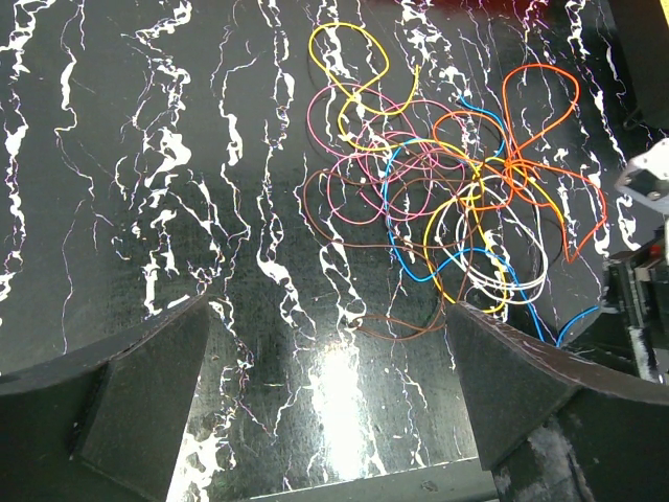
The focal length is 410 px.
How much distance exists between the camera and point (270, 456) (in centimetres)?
31.6

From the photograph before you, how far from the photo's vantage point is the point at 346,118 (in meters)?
0.405

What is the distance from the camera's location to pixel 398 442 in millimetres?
338

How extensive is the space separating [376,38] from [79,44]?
29.0cm

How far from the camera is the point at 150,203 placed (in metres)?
0.345

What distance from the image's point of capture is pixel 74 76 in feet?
1.180

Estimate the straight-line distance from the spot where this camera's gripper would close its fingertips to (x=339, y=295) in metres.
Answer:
0.210

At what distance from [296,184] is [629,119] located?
0.413 m

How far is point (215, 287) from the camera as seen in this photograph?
339 mm

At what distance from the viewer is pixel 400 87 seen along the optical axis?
1.404ft

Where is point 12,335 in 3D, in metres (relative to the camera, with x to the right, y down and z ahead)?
(-0.242, 0.060, 0.301)

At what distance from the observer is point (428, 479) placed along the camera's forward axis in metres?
0.339

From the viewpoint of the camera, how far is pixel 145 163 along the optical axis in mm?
353

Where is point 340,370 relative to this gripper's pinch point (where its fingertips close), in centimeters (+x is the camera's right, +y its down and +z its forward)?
(0.6, 7.8, 19.4)

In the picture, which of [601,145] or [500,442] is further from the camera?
[601,145]

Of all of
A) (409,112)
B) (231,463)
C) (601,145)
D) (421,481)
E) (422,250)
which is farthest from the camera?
(601,145)

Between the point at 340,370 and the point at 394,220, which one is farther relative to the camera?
the point at 394,220

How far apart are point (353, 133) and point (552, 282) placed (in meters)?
0.248

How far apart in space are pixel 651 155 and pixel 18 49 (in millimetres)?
507

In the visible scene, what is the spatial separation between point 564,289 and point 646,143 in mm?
230

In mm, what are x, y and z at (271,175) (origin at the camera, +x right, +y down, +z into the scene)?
(-59, -73, 374)

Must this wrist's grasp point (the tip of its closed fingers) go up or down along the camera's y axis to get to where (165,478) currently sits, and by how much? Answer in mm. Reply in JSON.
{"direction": "down", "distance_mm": 41}

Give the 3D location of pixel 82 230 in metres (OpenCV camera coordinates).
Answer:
(-0.207, -0.020, 0.329)

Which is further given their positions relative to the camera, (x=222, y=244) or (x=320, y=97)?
(x=320, y=97)

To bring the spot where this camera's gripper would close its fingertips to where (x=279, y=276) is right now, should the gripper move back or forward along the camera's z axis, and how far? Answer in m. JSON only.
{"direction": "forward", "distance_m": 0.203}

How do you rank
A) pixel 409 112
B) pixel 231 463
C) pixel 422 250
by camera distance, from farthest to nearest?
pixel 409 112, pixel 422 250, pixel 231 463

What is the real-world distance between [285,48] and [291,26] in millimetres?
29
